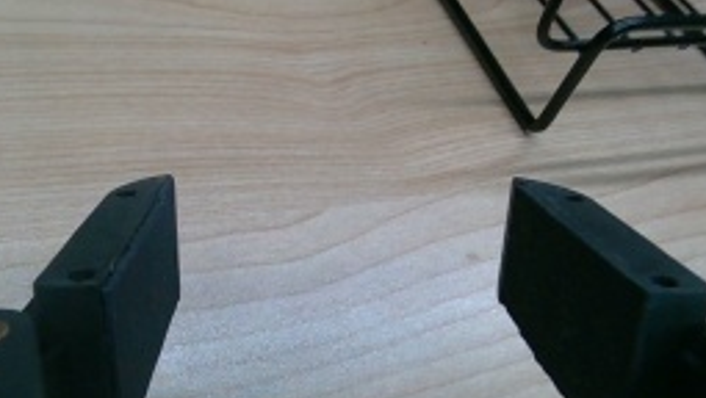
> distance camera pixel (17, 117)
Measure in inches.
I'd estimate 6.0 in.
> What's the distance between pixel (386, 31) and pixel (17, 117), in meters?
Approximately 0.125 m.
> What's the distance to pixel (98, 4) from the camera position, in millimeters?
Close to 186 mm.
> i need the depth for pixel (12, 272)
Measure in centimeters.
Estimated at 12.7 cm.
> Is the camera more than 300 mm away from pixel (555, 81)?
No
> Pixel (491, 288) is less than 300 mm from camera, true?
Yes
